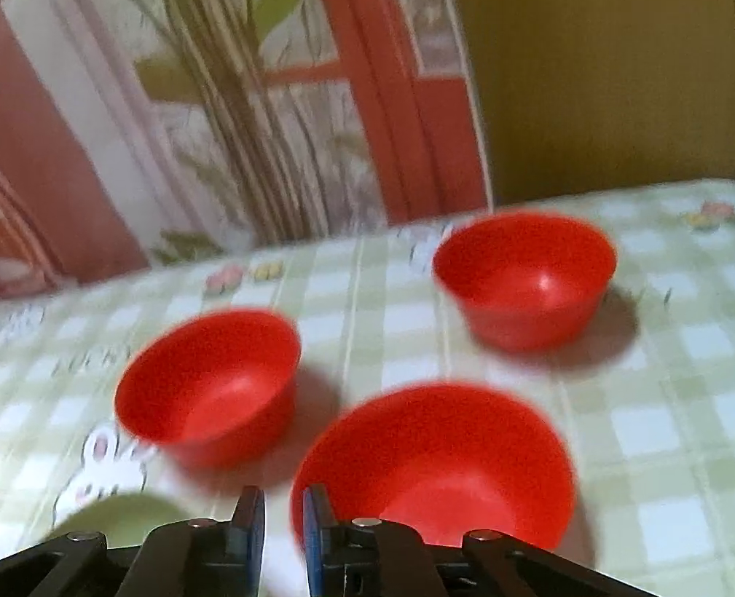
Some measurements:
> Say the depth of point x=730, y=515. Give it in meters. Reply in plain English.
Point x=730, y=515 sits 0.206 m from the camera.
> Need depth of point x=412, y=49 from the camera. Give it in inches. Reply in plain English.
The range from the camera to point x=412, y=49 is 18.1 in.
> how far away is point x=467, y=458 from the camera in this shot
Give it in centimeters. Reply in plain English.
Point x=467, y=458 lies at roughly 25.3 cm from the camera.
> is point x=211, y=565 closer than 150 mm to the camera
Yes.
